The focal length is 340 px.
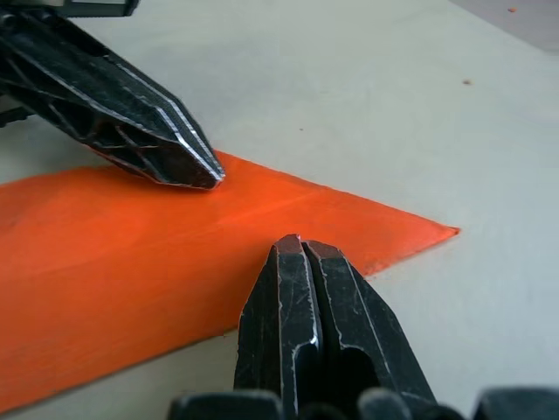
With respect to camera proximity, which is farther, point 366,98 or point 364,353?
point 366,98

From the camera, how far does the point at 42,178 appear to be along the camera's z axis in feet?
0.370

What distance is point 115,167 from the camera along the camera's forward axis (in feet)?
0.403

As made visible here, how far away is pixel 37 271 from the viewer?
0.098 metres

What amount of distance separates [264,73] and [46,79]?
0.323 feet

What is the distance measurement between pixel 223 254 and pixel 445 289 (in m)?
0.069

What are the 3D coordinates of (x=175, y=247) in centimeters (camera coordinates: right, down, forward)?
(-3.3, 1.2, 10.7)

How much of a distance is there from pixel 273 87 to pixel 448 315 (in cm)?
11.9

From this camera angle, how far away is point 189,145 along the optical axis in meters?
0.105

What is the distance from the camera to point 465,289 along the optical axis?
4.12 inches

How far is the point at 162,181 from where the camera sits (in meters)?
0.109

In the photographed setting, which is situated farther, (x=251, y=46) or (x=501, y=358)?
(x=251, y=46)

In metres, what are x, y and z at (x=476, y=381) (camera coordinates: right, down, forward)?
(0.052, 0.046, 0.090)

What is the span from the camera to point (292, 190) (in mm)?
122

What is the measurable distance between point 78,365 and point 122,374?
0.012 meters

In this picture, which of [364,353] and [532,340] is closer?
[364,353]

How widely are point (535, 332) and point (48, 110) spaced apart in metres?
0.156

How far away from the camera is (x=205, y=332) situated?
0.306ft

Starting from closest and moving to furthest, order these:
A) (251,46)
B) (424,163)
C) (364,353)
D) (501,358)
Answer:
1. (364,353)
2. (501,358)
3. (424,163)
4. (251,46)

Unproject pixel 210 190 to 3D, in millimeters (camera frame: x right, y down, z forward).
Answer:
(-24, -7, 120)

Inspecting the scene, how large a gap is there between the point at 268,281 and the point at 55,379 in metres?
0.060

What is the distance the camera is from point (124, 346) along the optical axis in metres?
0.090

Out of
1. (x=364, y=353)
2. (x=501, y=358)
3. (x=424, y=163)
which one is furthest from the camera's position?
(x=424, y=163)
